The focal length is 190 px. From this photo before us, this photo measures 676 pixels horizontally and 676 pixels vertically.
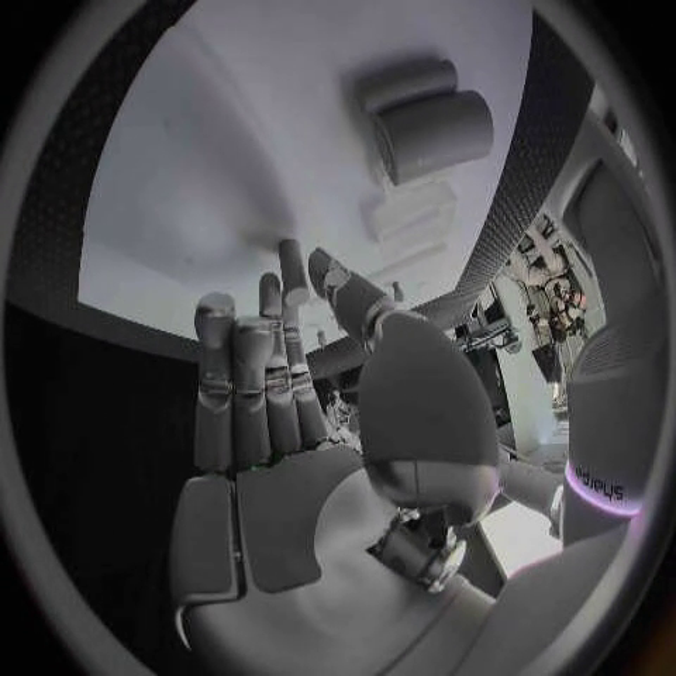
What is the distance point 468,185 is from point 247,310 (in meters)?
0.234

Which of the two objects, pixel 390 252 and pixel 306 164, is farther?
pixel 390 252

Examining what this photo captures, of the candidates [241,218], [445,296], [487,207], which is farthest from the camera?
[445,296]

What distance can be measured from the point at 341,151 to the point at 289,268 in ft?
0.220

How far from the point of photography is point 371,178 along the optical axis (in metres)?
0.105

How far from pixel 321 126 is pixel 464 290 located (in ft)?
1.250

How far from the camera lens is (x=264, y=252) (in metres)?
0.138

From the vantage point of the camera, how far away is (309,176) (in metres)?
0.097

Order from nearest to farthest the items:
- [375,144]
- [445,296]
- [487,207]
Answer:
[375,144] < [487,207] < [445,296]

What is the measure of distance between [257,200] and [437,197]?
13.2 centimetres

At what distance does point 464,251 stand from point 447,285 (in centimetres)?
8.5

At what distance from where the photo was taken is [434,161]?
0.070 metres

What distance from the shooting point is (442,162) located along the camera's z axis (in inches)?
2.77

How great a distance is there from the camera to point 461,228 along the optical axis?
16.2cm

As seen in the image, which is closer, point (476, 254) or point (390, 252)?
point (390, 252)

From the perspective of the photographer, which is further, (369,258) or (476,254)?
(476,254)

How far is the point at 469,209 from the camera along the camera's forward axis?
0.454 ft

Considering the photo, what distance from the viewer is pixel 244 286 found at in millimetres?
163

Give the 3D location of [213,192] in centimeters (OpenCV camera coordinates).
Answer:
(-6.9, -6.8, 8.4)

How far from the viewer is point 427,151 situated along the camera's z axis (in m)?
0.065

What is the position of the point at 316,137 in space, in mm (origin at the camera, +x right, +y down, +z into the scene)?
(-9, -84, 78)

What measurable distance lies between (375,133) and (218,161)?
0.084 meters

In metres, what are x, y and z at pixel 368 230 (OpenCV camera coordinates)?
(0.029, -0.071, 0.144)
